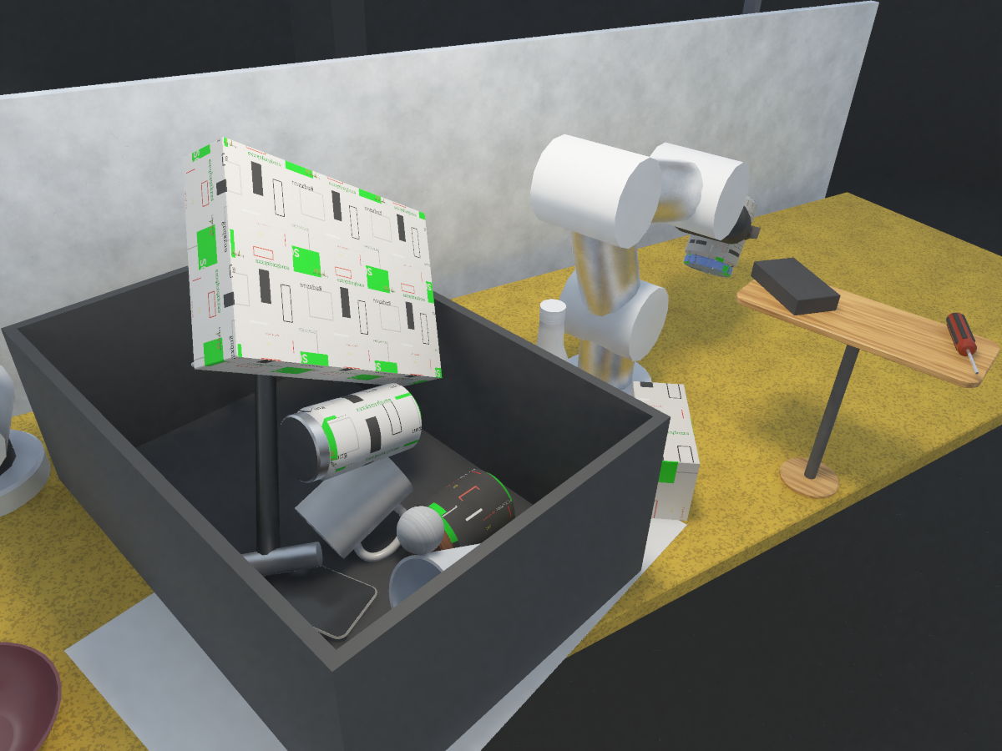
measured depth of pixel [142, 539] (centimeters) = 78.8
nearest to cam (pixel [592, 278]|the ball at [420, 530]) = ball at [420, 530]
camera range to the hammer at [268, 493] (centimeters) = 87.8
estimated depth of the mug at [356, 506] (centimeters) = 85.0
